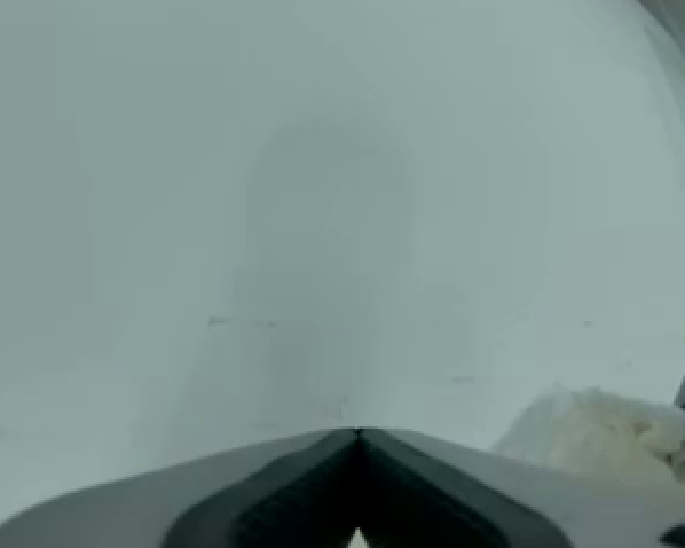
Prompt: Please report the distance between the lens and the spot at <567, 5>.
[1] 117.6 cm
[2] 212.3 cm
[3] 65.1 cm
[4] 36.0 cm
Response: 3

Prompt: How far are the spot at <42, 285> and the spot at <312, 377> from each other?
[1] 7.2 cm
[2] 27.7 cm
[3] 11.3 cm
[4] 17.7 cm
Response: 2

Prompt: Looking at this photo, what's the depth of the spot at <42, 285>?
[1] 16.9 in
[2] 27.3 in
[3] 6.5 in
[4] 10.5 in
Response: 4

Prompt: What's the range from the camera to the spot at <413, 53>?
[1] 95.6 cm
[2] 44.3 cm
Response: 2

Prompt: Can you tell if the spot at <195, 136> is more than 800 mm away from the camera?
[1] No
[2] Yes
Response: 1

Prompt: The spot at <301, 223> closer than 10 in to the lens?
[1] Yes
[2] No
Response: 2

